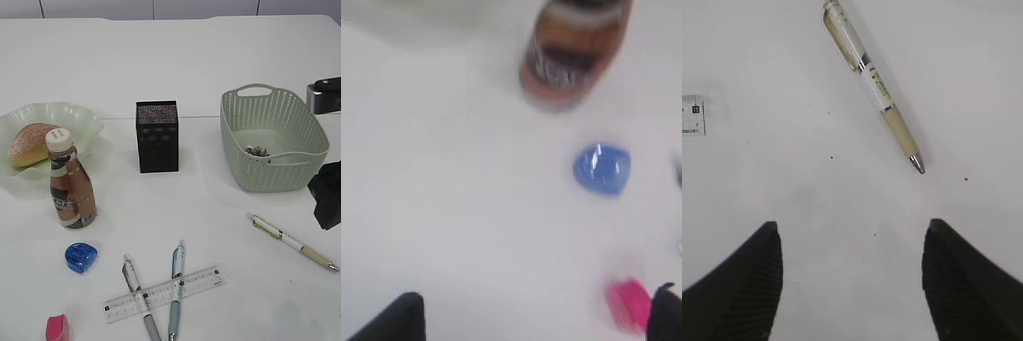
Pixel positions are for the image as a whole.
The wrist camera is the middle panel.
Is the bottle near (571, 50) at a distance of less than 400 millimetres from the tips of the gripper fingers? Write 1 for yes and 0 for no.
1

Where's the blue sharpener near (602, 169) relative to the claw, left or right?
right

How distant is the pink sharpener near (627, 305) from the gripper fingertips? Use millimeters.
about 183 millimetres

